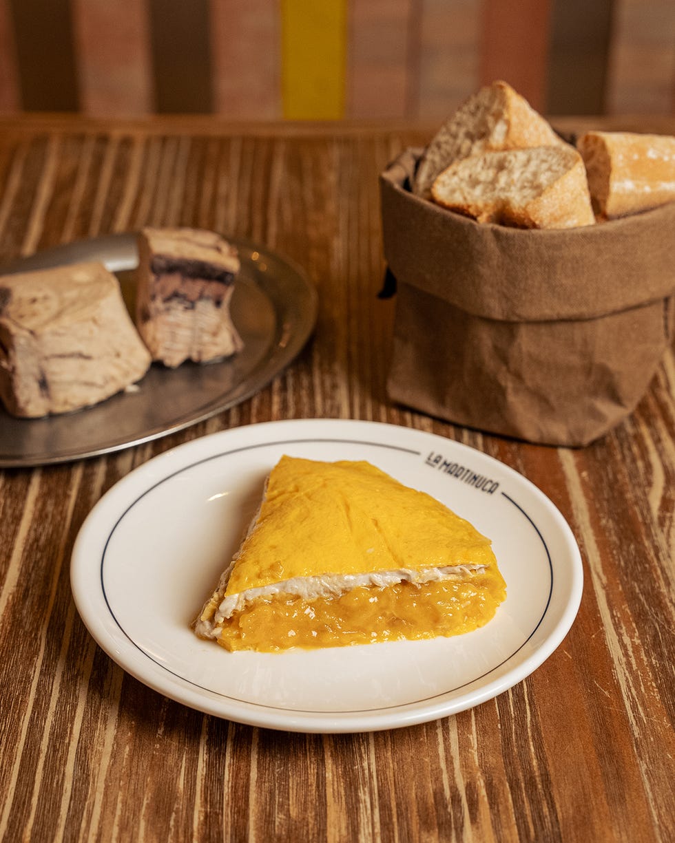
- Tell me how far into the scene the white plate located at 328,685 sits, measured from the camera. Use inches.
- 21.1 inches
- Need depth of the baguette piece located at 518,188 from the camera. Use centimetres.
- 65.8 centimetres
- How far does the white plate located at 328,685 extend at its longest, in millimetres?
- 218 millimetres
